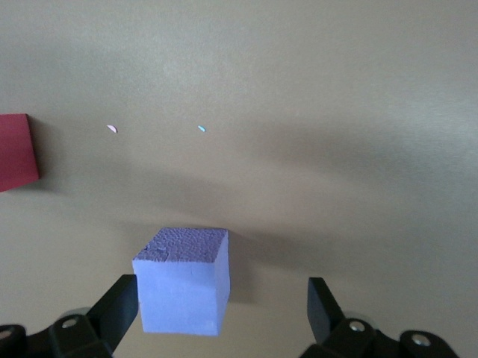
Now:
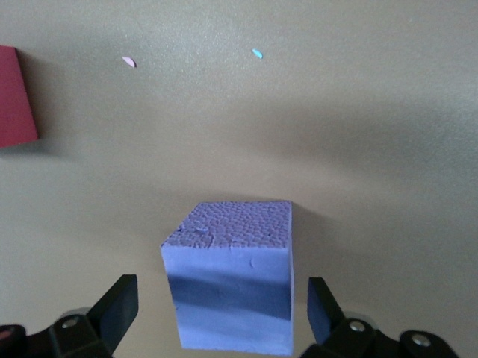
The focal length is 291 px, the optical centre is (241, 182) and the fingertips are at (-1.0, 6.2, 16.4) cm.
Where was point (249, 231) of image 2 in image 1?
[192, 251]
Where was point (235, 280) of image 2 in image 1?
[181, 283]
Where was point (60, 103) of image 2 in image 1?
[58, 154]
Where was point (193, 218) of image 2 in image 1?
[156, 240]
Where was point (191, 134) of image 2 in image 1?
[156, 179]
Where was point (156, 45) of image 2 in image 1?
[132, 118]
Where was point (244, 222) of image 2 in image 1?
[191, 244]
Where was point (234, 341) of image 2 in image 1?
[180, 326]
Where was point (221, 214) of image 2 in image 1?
[176, 237]
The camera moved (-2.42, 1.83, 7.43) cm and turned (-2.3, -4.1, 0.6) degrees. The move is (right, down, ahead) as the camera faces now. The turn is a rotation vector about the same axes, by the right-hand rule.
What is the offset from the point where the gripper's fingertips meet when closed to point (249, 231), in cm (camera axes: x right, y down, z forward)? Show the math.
Match in image 1: (192, 251)
Lens distortion: small
Corrected for the turn = (192, 251) rotated by (2.3, 4.1, -0.6) degrees = (214, 239)
Disparity in x = 214 - 249 = -35 px
Pixels from centre = 214 - 241 = -27 px
Depth = (focal length * move right - pixels from centre * move ahead) / disparity = (291 * (-2.42) - (-27) * 7.43) / (-35) = (-704.22 - (-200.61)) / (-35) = -503.61 / (-35) = 14.4 cm
Right of the camera = (x - centre x) * depth / focal length = (249 - 241) * 14.4 / 291 = 0.4 cm
Down from the camera = (y - centre y) * depth / focal length = (231 - 182) * 14.4 / 291 = 2.4 cm
Offset = (right, down, depth) - fingertips = (0.4, 2.4, 14.4) - (-1.0, 6.2, 16.4) = (1.4, -3.8, -2.0) cm
Would closing now pinch that exact spot? no
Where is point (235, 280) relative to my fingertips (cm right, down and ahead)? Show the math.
Match in image 1: (181, 283)
Lens distortion: small
Corrected for the turn = (181, 283) rotated by (2.3, 4.1, -0.6) degrees = (204, 269)
Disparity in x = 204 - 235 = -31 px
Pixels from centre = 204 - 241 = -37 px
Depth = (focal length * move right - pixels from centre * move ahead) / disparity = (291 * (-2.42) - (-37) * 7.43) / (-31) = (-704.22 - (-274.91)) / (-31) = -429.31 / (-31) = 13.8 cm
Right of the camera = (x - centre x) * depth / focal length = (235 - 241) * 13.8 / 291 = -0.3 cm
Down from the camera = (y - centre y) * depth / focal length = (280 - 182) * 13.8 / 291 = 4.6 cm
Offset = (right, down, depth) - fingertips = (-0.3, 4.6, 13.8) - (-1.0, 6.2, 16.4) = (0.7, -1.6, -2.6) cm
Would closing now pinch that exact spot? maybe
